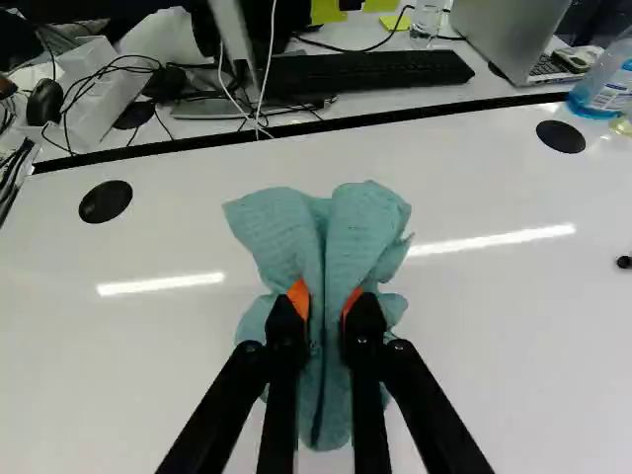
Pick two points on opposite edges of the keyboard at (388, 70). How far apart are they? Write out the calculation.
Physical size ~ 41.7 cm
Opposite edges: (267, 78), (467, 65)
Apparent size = sqrt((467 - 267)**2 + (78 - 65)**2) = 200 px
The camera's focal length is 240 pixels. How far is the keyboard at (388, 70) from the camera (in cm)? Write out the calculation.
Distance from the camera = focal length * physical size / apparent size = 240 * 41.7 / 200 = 50.0 cm
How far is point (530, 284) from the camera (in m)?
0.311
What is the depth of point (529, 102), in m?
0.480
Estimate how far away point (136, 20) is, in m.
0.478
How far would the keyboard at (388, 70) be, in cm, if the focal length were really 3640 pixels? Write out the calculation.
Distance from the camera = focal length * physical size / apparent size = 3640 * 41.7 / 200 = 758.9 cm
